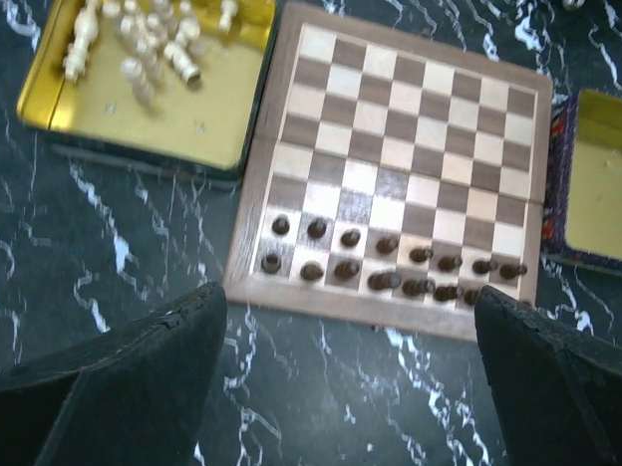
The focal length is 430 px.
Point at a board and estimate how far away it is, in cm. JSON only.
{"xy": [400, 146], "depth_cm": 40.8}
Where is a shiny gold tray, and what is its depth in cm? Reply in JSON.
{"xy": [191, 128], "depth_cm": 39.2}
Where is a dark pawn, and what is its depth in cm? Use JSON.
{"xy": [421, 254], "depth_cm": 39.0}
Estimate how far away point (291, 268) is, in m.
0.370
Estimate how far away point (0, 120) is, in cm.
36.2
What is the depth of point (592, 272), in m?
0.462
